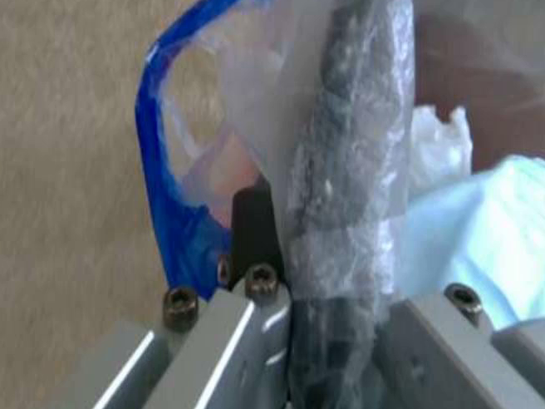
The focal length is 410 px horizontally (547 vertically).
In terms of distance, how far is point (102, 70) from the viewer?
44.3 centimetres

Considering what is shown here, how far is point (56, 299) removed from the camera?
40.2 centimetres

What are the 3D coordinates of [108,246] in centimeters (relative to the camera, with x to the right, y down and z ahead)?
(-17.6, 3.3, 42.6)

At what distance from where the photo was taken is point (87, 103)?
1.422 feet

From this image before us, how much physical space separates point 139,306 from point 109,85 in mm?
188

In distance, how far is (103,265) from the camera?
0.422 meters

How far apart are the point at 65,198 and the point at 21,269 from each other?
67mm

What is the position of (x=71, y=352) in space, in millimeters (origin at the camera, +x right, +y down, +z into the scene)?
(-203, 111, 401)

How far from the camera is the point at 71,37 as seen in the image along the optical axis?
0.435 metres

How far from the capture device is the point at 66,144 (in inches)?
16.57

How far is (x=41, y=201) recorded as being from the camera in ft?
1.333

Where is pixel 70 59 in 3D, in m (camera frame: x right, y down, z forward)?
(-0.224, -0.120, 0.432)

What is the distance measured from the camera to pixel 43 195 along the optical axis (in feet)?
1.336

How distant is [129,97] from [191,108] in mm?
72

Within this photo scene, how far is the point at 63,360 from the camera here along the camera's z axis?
0.399 meters
